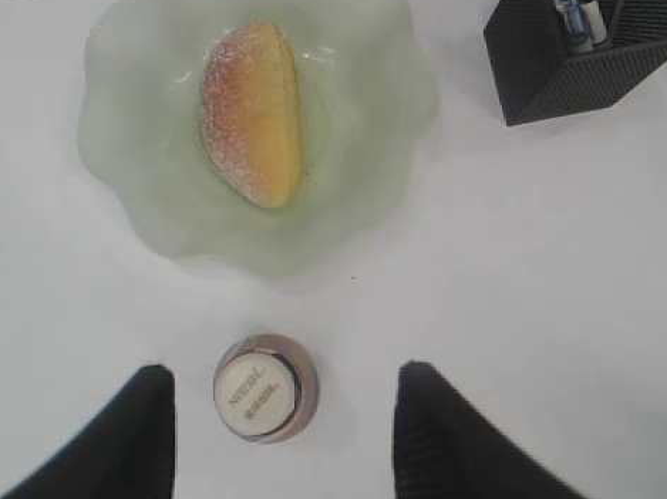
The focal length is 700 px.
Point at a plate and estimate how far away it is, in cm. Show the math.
Pixel: (386, 83)
Endpoints: (85, 70), (422, 129)
Span in the image = √((422 − 85)² + (129 − 70)²) = 342 px
Physical span ≈ 20.9 cm
Distance from the camera = focal length × physical span / span in the image = 700 × 20.9 / 342 = 42.8 cm
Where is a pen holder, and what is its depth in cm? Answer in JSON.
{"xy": [556, 54], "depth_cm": 37.6}
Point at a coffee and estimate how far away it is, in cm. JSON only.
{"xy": [265, 391], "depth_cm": 28.0}
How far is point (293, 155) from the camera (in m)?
0.42
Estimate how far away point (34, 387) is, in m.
0.45
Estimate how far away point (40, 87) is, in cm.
49.3
